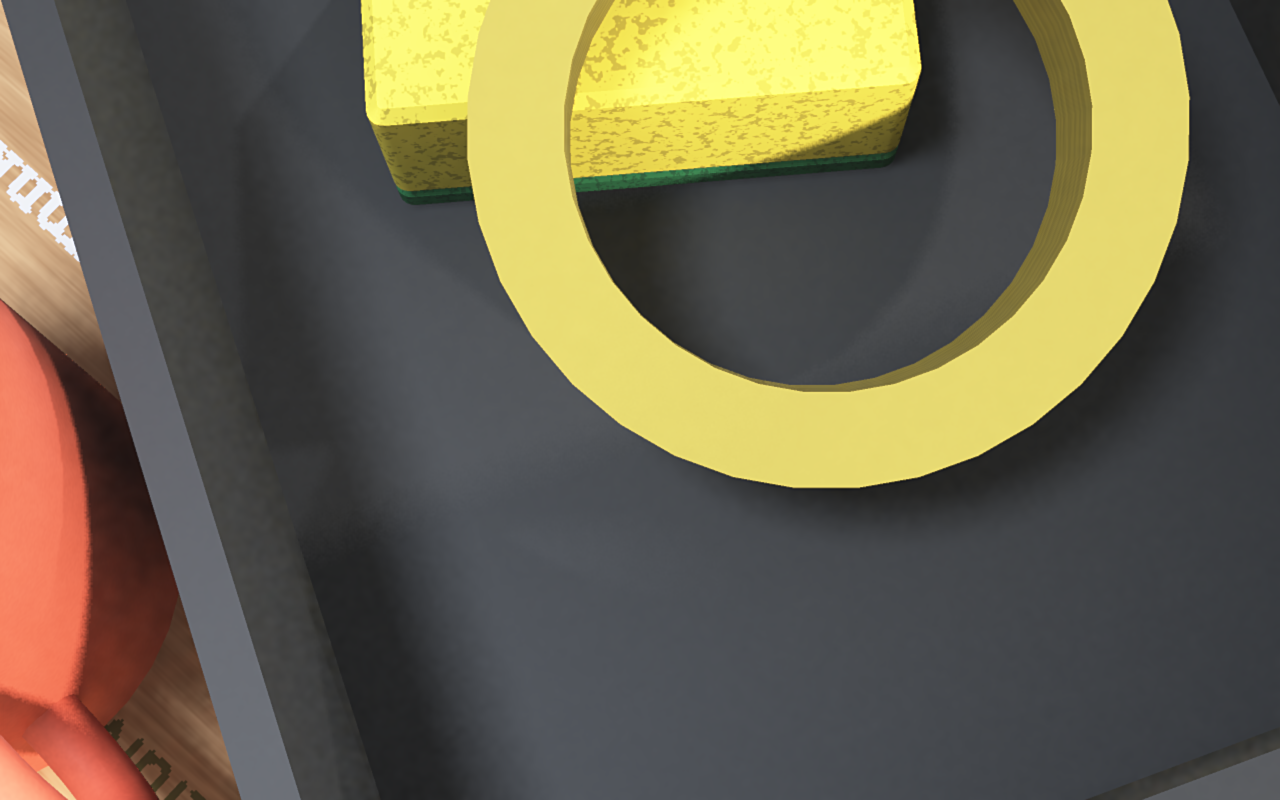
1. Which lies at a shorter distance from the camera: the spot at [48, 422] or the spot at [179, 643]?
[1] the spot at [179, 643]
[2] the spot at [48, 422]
2
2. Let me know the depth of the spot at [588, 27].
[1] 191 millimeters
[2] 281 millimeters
2
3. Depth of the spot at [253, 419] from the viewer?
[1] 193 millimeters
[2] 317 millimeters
2
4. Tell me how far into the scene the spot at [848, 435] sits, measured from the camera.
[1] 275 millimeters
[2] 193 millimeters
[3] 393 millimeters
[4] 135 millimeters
1
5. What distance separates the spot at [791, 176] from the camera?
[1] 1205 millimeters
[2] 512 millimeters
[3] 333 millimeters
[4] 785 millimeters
3
